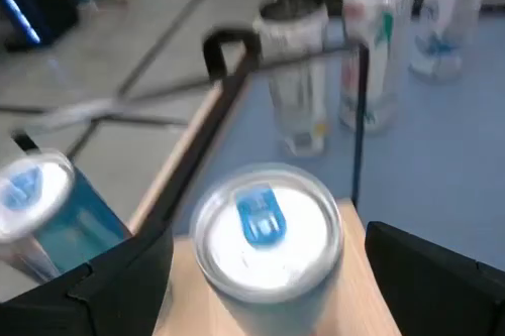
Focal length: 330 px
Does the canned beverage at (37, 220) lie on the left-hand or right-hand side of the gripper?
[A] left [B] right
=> [A] left
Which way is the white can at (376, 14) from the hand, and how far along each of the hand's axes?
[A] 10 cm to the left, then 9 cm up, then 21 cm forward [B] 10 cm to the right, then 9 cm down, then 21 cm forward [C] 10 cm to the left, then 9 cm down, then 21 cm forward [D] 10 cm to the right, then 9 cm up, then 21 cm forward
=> [D] 10 cm to the right, then 9 cm up, then 21 cm forward
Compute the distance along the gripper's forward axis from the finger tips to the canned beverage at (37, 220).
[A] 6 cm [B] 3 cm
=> [B] 3 cm
